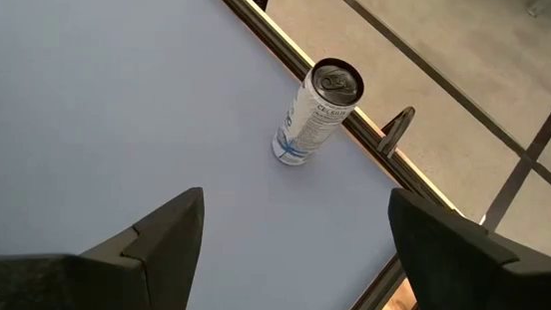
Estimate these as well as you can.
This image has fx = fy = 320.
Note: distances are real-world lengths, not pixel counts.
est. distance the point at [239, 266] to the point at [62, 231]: 19.5 cm
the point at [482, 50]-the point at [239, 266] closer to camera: The point at [239, 266]
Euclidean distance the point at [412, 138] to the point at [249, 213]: 136.3 cm
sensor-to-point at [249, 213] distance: 39.7 cm
